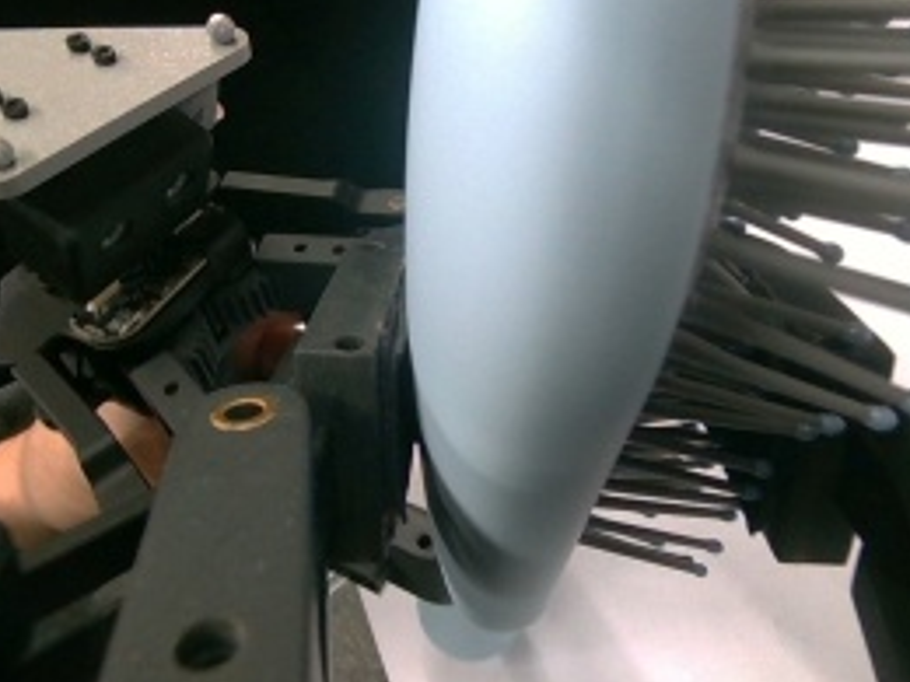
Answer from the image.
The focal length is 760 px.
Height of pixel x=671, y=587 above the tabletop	0.0cm
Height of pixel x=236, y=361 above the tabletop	11.2cm
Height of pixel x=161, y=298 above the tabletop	13.8cm
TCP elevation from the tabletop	12.4cm
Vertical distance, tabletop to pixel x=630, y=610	0.0cm
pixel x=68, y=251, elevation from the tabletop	16.0cm
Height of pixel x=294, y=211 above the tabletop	12.9cm
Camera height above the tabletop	18.7cm
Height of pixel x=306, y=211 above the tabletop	12.8cm
